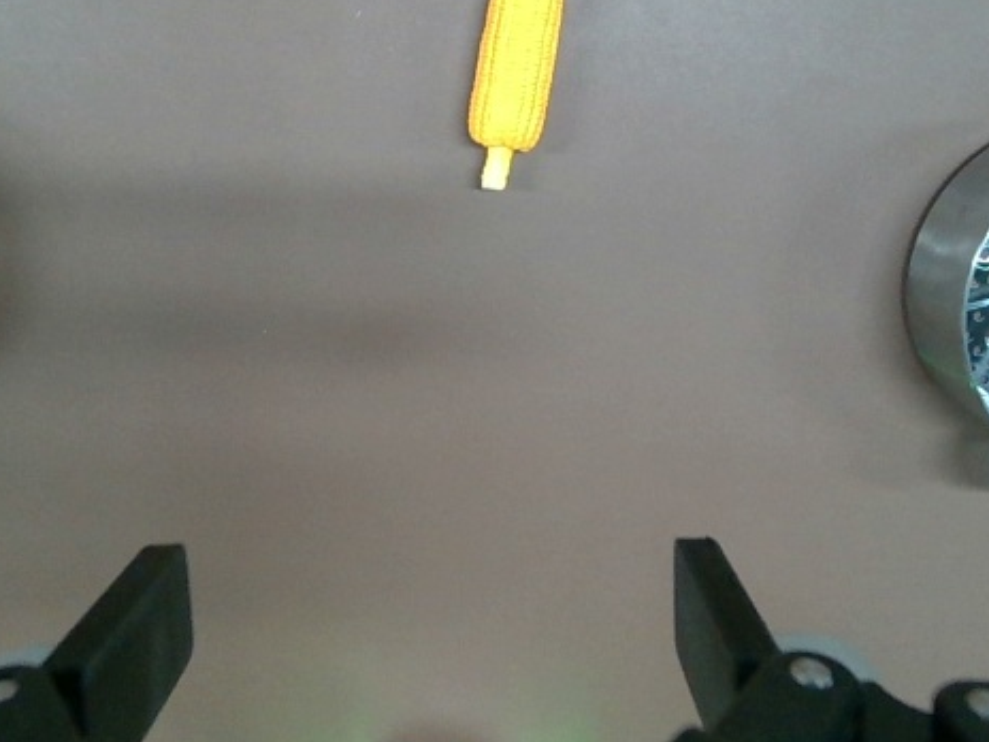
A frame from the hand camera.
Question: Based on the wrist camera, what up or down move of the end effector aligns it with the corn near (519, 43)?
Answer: 0.149 m up.

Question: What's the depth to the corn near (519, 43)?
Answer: About 0.532 m.

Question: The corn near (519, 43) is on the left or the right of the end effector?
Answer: It's right for the corn near (519, 43).

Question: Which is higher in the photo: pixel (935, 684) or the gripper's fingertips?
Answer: In the photo, the gripper's fingertips appear higher than pixel (935, 684).

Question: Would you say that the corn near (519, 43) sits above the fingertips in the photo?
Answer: Yes.

